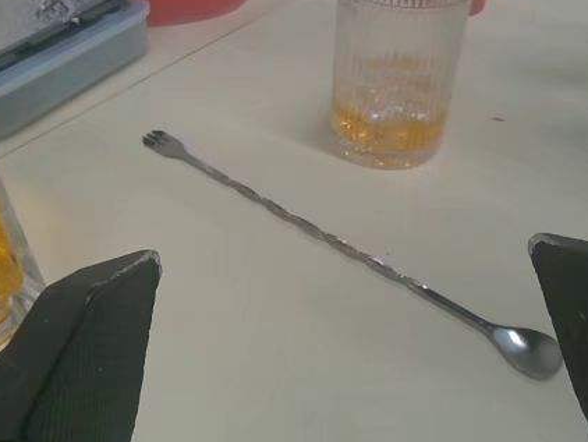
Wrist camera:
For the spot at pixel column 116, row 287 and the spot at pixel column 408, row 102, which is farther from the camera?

the spot at pixel column 408, row 102

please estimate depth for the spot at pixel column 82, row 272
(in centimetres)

~8.2 centimetres

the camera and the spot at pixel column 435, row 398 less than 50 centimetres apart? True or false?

true

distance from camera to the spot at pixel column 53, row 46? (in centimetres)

~34.9 centimetres

